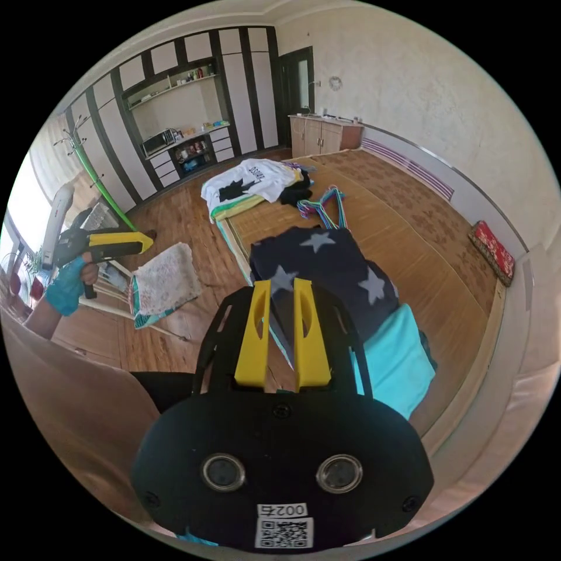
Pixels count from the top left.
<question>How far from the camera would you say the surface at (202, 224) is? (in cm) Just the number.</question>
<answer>207.9</answer>
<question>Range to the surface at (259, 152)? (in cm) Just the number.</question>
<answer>314.6</answer>
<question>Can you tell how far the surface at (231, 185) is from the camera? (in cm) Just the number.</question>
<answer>114.3</answer>
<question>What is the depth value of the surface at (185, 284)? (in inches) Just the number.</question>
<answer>36.5</answer>
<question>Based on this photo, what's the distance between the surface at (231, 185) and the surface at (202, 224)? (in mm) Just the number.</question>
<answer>1188</answer>
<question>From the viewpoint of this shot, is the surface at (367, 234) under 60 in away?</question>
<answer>yep</answer>
